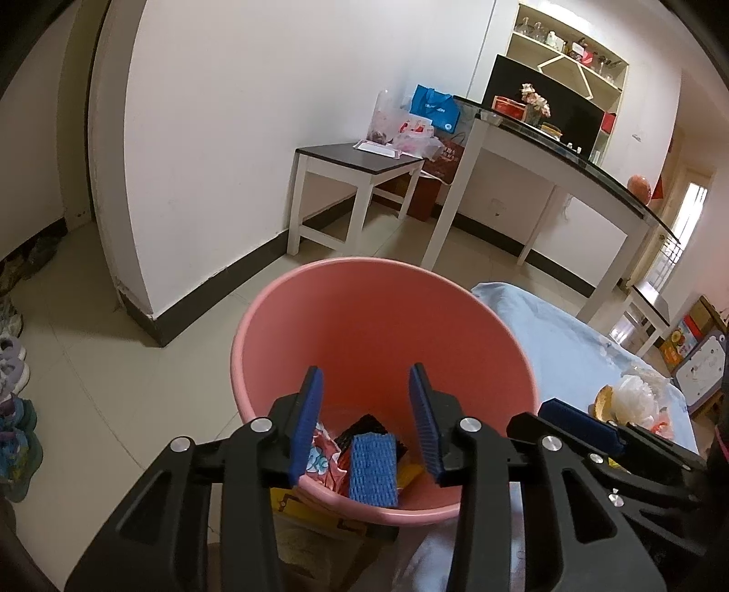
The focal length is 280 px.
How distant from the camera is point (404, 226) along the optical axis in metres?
1.69

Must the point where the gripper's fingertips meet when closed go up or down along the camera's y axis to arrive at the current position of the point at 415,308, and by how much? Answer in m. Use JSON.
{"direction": "up", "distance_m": 0.027}

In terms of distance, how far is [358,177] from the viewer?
2.841 ft

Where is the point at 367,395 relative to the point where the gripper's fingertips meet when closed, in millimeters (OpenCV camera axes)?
(2, 86, 211)

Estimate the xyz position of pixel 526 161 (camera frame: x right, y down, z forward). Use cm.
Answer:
(44.1, -37.9, 60.9)

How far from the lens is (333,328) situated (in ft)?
0.92

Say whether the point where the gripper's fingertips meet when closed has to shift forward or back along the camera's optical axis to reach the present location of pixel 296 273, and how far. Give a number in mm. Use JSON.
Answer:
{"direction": "forward", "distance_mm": 93}

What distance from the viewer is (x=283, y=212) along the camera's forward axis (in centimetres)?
101.0

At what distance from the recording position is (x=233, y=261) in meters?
0.85

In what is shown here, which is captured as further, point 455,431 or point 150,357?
point 150,357

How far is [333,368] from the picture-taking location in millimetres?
312

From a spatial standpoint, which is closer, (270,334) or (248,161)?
(270,334)

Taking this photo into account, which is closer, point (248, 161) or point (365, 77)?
point (248, 161)

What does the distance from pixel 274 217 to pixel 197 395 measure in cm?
67.5

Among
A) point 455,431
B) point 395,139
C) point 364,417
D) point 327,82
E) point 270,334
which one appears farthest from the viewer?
point 395,139

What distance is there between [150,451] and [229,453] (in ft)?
2.23

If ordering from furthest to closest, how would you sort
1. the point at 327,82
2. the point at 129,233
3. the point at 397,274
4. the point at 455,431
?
the point at 327,82
the point at 129,233
the point at 397,274
the point at 455,431

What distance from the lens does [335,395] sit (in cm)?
34.2

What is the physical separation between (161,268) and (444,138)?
170.4 centimetres

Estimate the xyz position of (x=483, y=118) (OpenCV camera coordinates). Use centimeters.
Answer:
(28.8, -44.4, 53.7)

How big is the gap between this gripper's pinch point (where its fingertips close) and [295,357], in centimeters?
13.8

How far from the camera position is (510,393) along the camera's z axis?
20.0 centimetres

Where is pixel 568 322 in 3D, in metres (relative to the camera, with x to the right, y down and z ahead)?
(0.286, 0.032, 0.321)

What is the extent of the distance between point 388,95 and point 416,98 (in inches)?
12.97

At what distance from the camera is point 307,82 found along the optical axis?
711 mm

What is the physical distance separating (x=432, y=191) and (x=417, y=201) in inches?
4.99

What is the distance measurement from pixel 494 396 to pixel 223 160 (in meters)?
0.77
